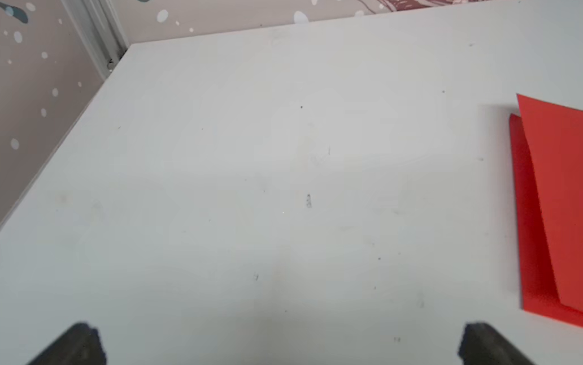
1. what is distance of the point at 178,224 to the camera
About 10.7 inches.
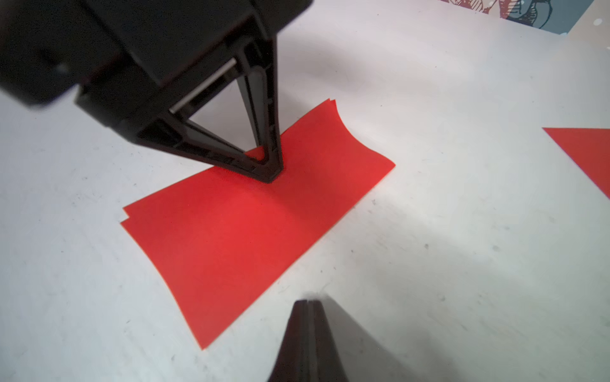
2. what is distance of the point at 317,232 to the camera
About 4.8 inches.
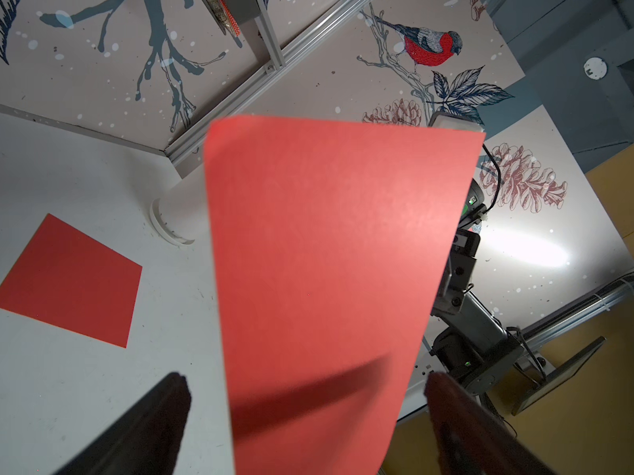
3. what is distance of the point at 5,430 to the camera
About 8.8 inches.
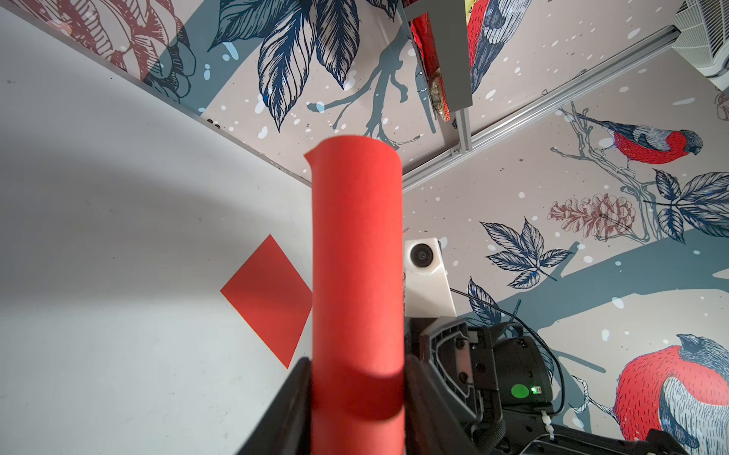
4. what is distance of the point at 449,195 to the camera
About 32.5 inches.
